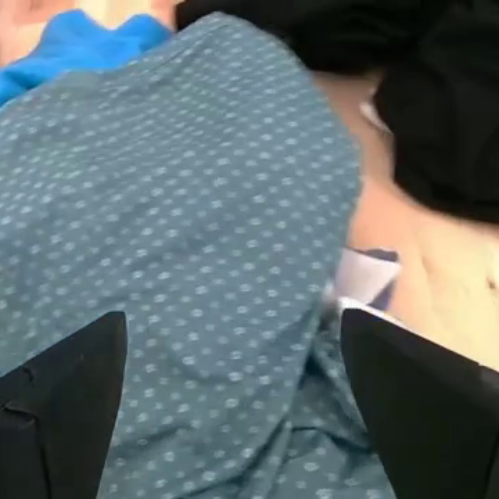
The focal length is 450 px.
**Quick one: depth of the shirt located at (169, 208)?**
around 205 mm

**Left/right offset of the shirt located at (169, 208) with respect to the end effector?**
left by 24 mm

